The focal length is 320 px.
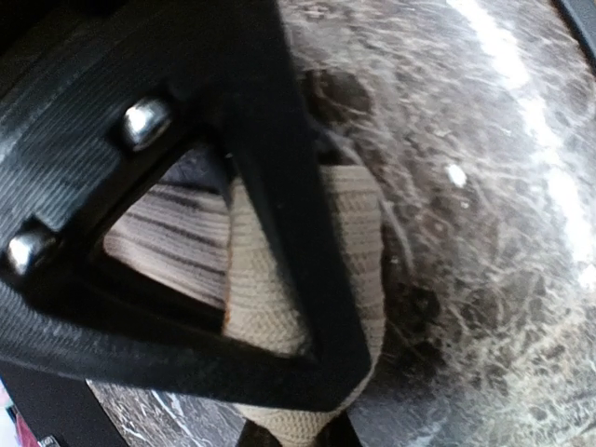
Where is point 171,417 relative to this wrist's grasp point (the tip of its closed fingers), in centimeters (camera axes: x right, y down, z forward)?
(-7.3, 6.0, 6.5)

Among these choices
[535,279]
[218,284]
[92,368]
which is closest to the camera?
[92,368]

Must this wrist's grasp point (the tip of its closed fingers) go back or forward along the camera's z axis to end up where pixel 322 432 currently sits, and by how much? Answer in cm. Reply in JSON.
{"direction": "back", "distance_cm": 2.9}

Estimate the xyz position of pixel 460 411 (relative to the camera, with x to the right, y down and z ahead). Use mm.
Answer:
(50, 55, 74)

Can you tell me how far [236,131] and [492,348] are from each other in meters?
0.08

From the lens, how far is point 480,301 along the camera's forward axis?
0.07 m

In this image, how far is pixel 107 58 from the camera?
29 mm

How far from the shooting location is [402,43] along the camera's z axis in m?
0.06

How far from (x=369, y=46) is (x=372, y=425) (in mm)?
112

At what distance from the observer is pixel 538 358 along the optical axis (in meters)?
0.06

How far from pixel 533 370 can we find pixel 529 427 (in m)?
0.02

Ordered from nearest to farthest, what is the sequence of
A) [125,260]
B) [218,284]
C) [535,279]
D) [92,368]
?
[92,368]
[535,279]
[218,284]
[125,260]

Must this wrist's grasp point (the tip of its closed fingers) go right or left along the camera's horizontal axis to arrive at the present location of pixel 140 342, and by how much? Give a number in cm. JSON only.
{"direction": "left", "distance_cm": 2.4}

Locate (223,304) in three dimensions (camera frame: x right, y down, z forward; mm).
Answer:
(-24, 28, 108)

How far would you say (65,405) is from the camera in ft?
0.67

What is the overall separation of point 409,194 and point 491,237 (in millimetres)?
22

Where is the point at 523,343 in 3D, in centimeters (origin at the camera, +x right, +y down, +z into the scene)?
(5.9, 3.0, 6.2)

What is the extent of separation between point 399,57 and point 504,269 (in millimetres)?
54

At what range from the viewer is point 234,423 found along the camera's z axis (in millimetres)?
126

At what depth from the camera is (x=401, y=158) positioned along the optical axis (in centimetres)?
6.9

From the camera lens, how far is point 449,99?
0.198ft

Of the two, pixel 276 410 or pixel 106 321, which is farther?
pixel 276 410

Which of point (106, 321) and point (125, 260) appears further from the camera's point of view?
point (125, 260)

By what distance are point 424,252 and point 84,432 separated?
1.033 feet

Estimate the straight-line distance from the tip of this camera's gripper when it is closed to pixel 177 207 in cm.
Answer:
7.5

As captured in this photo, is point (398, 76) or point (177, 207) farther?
point (177, 207)

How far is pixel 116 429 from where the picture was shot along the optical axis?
0.761 feet
